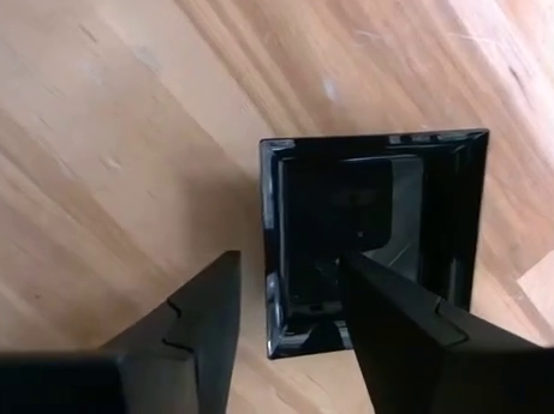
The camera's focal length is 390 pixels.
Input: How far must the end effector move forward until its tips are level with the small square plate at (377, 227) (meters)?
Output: Roughly 0.009 meters.
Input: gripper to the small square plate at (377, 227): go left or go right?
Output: Right.
